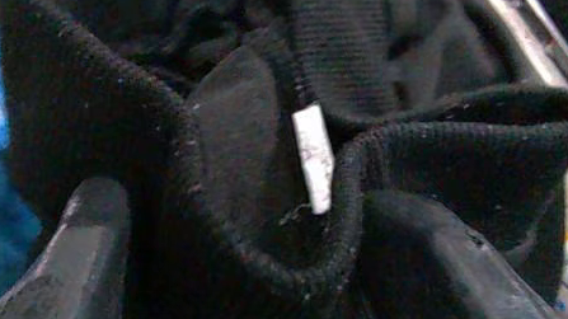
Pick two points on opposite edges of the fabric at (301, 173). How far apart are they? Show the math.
Real span ≈ 12.6 cm
Edges: (9, 173), (563, 173)
Span in the image = 563 - 9 = 554 px
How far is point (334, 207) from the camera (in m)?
0.090
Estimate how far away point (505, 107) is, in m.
0.112
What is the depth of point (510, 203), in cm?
10.9
